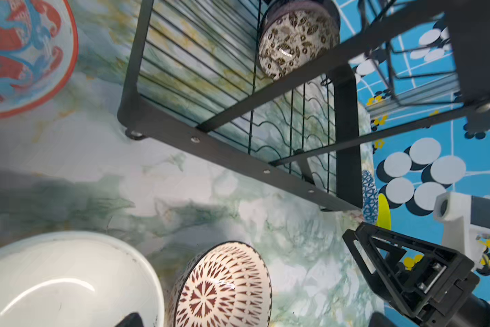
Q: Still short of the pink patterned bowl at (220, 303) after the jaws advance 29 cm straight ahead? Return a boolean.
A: False
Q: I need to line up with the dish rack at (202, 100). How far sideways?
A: Left: 0.062 m
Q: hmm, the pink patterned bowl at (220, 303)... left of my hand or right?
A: Left
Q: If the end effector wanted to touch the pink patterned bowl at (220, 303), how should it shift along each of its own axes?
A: Left: 0.035 m, down: 0.136 m, forward: 0.122 m
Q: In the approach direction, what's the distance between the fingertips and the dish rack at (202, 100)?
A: 0.251 m
